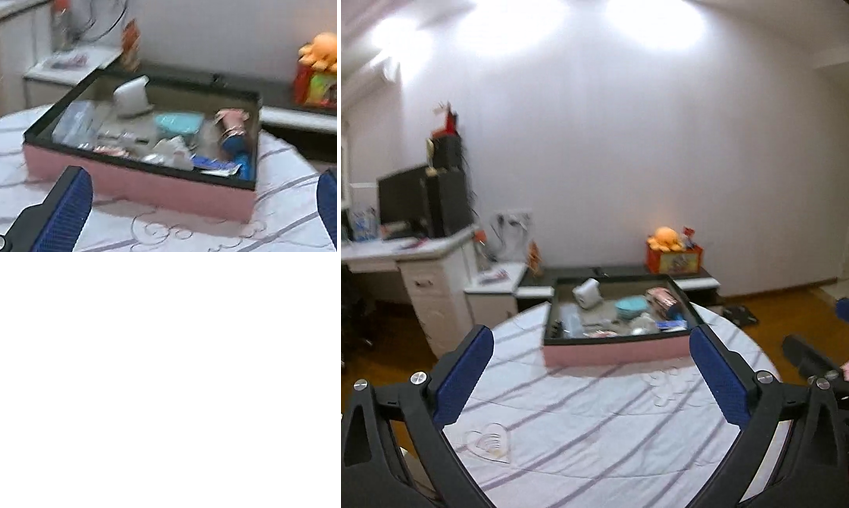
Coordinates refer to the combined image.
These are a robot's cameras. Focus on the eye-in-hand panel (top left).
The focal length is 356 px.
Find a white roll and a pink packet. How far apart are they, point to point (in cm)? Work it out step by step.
White roll: pixel (130, 96), depth ≈ 53.9 cm
Pink packet: pixel (231, 118), depth ≈ 49.4 cm
Offset in the image plane ≈ 15.3 cm
Depth offset = 53.9 - 49.4 = 4.5 cm
Straight-line distance = √(offset in the image plane² + depth offset²) = √(15.3² + 4.5²) = 15.9 cm
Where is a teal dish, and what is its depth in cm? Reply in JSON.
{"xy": [176, 121], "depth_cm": 49.6}
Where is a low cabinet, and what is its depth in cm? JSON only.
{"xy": [324, 123], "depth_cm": 124.2}
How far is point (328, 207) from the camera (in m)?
0.103
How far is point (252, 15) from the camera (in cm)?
148.7
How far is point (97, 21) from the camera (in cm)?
158.1
